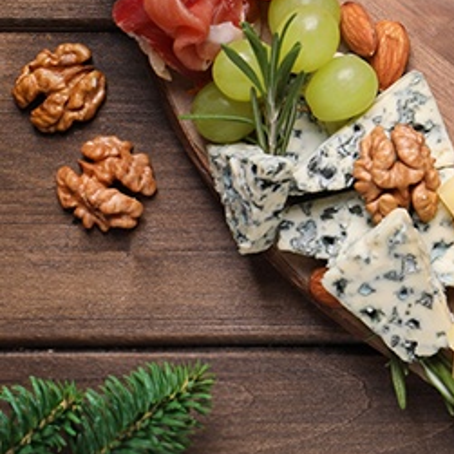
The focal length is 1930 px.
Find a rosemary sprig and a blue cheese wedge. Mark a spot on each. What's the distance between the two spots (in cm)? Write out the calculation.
Rosemary sprig: at (270, 87), depth ≈ 68.7 cm
Blue cheese wedge: at (387, 116), depth ≈ 70.6 cm
Gap across the image ≈ 4.4 cm
Depth gap = 70.6 − 68.7 = 1.9 cm
Total distance = √(gap across the image² + depth gap²) = √(4.4² + 1.9²) = 4.8 cm
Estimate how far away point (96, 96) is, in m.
0.742
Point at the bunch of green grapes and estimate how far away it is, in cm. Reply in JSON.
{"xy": [313, 58], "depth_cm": 69.9}
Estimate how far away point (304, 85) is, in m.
0.711
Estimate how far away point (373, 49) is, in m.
0.710
